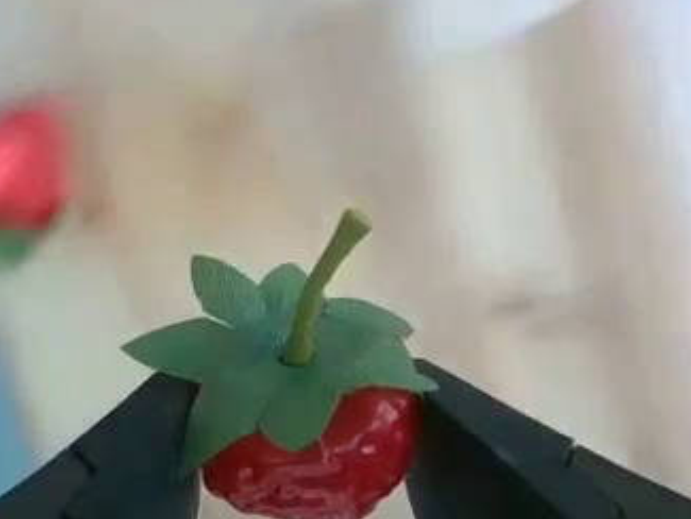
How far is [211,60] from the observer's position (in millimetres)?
171

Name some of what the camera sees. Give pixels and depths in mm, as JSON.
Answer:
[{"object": "small red strawberry", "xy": [307, 462], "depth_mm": 83}]

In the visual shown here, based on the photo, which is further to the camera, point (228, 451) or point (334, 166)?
point (334, 166)

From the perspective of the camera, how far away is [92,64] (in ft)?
0.544

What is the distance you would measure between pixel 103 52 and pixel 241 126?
0.039m

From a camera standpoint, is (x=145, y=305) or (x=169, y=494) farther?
(x=145, y=305)

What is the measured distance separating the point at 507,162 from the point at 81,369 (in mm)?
128

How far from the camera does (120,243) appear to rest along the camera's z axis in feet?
0.580

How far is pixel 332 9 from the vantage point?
0.570ft

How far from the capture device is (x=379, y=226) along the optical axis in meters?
0.189

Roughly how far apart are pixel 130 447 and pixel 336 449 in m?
0.025

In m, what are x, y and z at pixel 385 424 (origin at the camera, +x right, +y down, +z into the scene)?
(0.005, 0.020, 0.086)

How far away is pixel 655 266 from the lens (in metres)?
0.206

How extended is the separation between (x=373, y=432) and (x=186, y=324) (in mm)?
30

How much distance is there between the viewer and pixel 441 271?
0.639 ft

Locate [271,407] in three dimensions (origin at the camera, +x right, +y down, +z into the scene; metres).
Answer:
(-0.009, 0.018, 0.084)

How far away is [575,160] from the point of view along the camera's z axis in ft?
0.637

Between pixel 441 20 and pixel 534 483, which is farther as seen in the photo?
pixel 441 20
